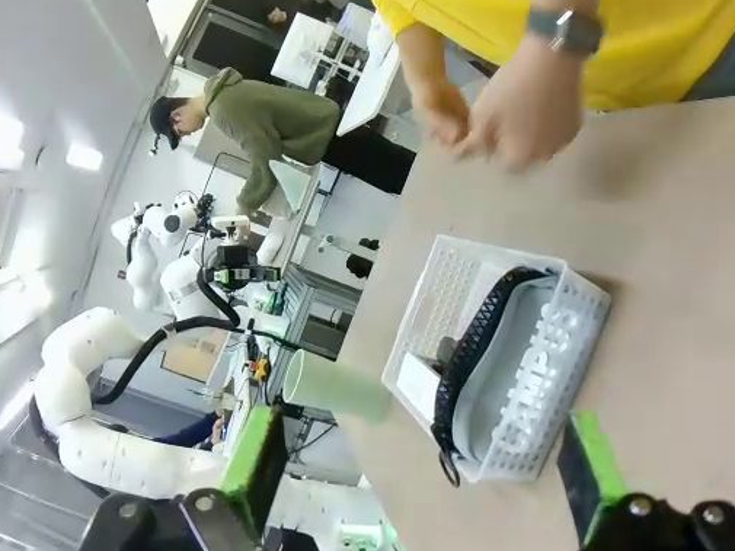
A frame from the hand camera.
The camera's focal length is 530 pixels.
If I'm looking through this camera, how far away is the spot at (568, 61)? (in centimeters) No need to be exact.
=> 33cm
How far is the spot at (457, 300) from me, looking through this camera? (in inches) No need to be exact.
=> 22in
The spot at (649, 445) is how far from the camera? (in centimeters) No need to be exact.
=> 32cm
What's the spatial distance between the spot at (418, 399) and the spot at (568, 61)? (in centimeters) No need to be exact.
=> 33cm
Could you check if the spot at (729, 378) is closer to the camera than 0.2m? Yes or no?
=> No
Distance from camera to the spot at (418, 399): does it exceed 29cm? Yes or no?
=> Yes
